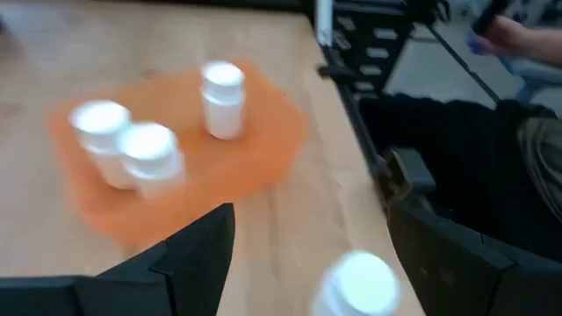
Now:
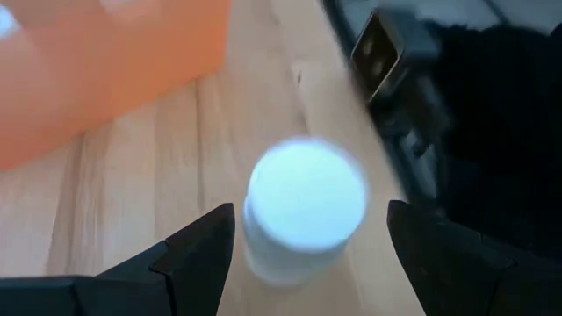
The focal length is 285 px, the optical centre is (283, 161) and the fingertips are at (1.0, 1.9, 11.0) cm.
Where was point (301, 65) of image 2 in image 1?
[339, 175]
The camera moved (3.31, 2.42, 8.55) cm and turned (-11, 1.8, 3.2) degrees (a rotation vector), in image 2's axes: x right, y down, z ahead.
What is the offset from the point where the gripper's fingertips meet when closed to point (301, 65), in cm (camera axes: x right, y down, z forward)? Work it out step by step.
In image 1: (339, 175)
Lens distortion: small
Corrected for the turn = (339, 175) rotated by (11, -1.8, -3.2) degrees = (329, 117)
Shift in y = 117 - 65 = 52 px
Pixels from centre = 117 - 161 = -44 px
Depth = (focal length * move down - pixels from centre * move ahead) / shift = (285 * 2.42 - (-44) * 8.55) / 52 = (689.7 - (-376.2)) / 52 = 1065.9 / 52 = 20.5 cm
Right of the camera = (x - centre x) * depth / focal length = (301 - 283) * 20.5 / 285 = 1.3 cm
Down from the camera = (y - centre y) * depth / focal length = (65 - 161) * 20.5 / 285 = -6.9 cm
From the fingertips = (right, down, depth) - fingertips = (1.3, -6.9, 20.5) - (1.0, 1.9, 11.0) = (0.3, -8.8, 9.5) cm
Between the fingers? no
